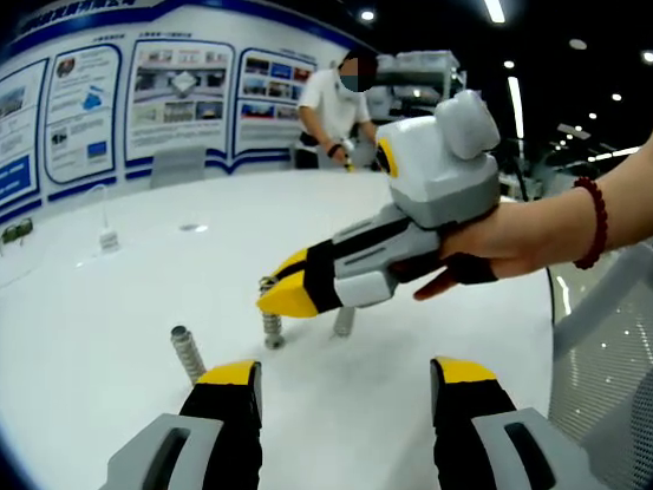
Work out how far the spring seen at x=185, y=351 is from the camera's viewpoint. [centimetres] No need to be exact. 13 centimetres.
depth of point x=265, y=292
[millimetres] 182 millimetres.
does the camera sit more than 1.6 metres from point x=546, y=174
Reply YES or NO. YES.
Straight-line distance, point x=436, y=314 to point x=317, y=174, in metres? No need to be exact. 1.10 metres.
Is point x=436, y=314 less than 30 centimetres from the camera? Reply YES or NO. YES.
